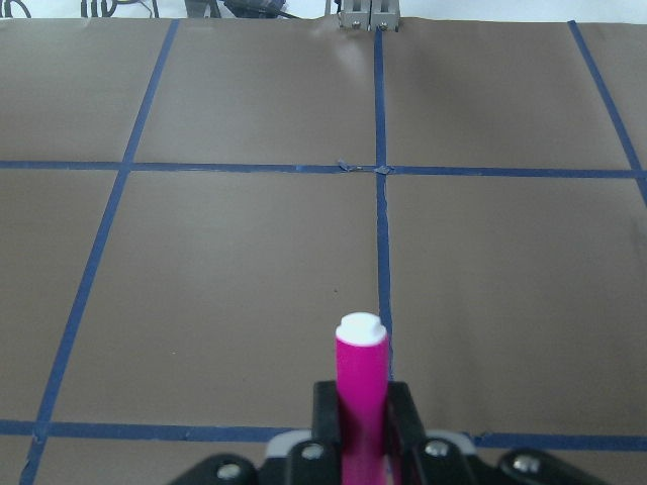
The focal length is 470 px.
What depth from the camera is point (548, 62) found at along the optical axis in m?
0.531

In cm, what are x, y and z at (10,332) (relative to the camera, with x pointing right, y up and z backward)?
(-24.6, -7.1, -36.6)

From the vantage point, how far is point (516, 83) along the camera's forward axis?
51.2 cm

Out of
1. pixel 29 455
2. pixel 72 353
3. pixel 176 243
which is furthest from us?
pixel 176 243

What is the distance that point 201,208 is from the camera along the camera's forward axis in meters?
0.427

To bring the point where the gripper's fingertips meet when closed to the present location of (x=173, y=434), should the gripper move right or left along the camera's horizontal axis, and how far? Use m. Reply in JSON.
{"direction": "left", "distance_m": 0.117}

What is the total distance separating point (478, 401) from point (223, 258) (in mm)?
229

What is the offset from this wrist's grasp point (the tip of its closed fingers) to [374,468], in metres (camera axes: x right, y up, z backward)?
(0.003, -0.012, 0.016)

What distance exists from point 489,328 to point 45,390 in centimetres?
33.4

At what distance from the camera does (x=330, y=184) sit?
44.0 centimetres

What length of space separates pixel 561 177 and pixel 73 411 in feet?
1.492

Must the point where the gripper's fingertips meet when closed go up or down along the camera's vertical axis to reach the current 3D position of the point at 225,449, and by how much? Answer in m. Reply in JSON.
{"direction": "down", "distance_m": 0.083}

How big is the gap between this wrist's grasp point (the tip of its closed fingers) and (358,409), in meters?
0.023

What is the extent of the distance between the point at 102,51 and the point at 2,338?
0.351m

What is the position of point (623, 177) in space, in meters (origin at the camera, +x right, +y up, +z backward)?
(0.281, 0.062, -0.442)

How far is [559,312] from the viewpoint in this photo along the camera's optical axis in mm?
370

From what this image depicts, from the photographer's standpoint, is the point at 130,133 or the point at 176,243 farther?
the point at 130,133

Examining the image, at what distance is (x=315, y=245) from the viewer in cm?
40.5

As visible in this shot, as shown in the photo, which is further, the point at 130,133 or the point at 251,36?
the point at 251,36

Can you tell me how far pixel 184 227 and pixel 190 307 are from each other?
0.078 m

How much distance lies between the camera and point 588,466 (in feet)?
1.023

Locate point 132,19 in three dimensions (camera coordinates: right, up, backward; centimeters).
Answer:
(-23.8, 27.6, -57.9)

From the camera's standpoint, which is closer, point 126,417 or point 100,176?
point 126,417

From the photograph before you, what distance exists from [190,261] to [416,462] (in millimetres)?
320

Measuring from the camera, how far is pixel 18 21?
1.907 feet

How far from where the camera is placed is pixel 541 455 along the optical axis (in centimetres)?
10.5

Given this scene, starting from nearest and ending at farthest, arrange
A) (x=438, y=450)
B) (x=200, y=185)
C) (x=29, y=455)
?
(x=438, y=450)
(x=29, y=455)
(x=200, y=185)
